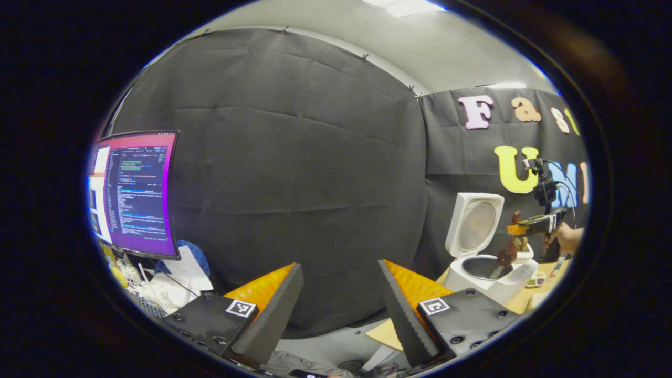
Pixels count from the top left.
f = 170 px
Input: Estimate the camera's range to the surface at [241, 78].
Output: 459 mm.
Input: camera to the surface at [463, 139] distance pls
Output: 905 mm.
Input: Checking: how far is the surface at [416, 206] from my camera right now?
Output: 1116 mm.
